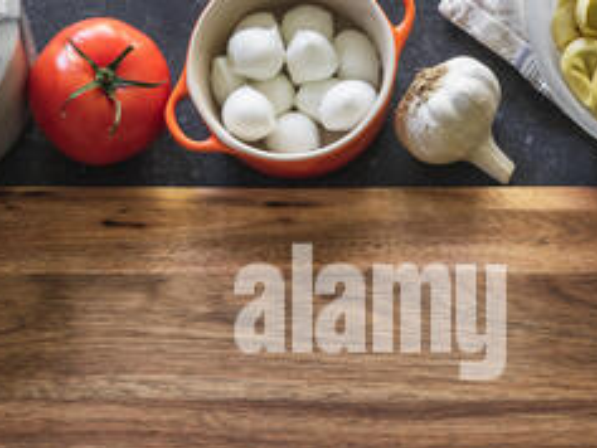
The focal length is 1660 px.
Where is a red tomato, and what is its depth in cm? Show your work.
Pixel: (99, 91)
Edges: (94, 162), (104, 18)
Span in pixels = sqrt((104 - 94)^2 + (162 - 18)^2) = 144 px
Actual span ≈ 7.1 cm
Depth = focal length * actual span / span in pixels = 1660 * 7.1 / 144 = 81.8 cm
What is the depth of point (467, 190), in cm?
85.5
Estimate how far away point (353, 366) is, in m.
0.848
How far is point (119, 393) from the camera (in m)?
0.847
